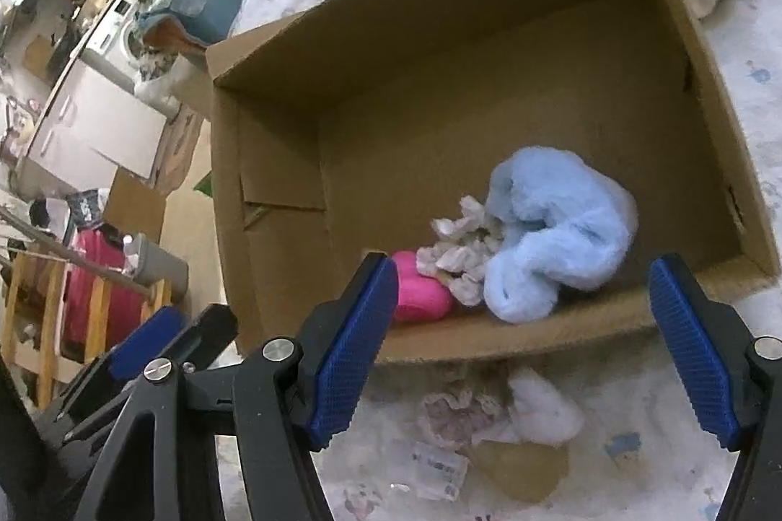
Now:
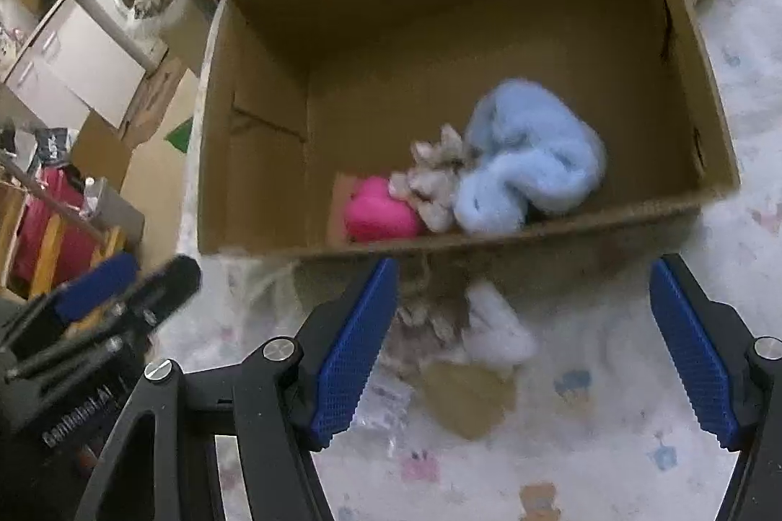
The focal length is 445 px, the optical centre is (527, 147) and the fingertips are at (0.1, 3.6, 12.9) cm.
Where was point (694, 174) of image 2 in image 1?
[734, 229]
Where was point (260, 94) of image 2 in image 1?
[268, 179]
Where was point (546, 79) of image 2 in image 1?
[563, 137]
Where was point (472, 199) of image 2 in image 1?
[501, 289]
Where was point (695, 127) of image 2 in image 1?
[728, 185]
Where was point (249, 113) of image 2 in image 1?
[261, 203]
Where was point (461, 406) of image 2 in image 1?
[516, 476]
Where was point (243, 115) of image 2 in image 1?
[254, 206]
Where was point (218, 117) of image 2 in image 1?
[230, 210]
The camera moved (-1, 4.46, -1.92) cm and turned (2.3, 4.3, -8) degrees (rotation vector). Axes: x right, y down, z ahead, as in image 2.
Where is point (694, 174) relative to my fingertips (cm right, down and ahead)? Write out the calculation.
Match in image 1: (734, 229)
Lens distortion: significant, but it mostly cancels in the depth
Corrected for the turn = (734, 229) rotated by (-2.3, -4.3, 8) degrees = (682, 270)
Parallax in y = 270 - 174 = 96 px
Pixels from centre = 270 - 147 = 123 px
Depth = (focal length * move down - pixels from centre * move ahead) / parallax = (445 * 4.46 - 123 * (-1.92)) / 96 = (1984.7 - (-236.16)) / 96 = 2220.86 / 96 = 23.1 cm
Right of the camera: about 9.1 cm
Down from the camera: about 1.5 cm
From the fingertips = (right, down, depth) - fingertips = (9.1, 1.5, 23.1) - (0.1, 3.6, 12.9) = (9.0, -2.1, 10.2) cm
Between the fingers? no
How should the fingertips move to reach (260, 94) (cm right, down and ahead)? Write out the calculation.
Match in image 1: (268, 179)
Lens distortion: too large to triangulate
Estimated depth: about 27.7 cm
Right of the camera: about -19.2 cm
Down from the camera: about -3.8 cm
From the fingertips = (right, down, depth) - fingertips = (-19.2, -3.8, 27.7) - (0.1, 3.6, 12.9) = (-19.3, -7.4, 14.8) cm
Between the fingers? no
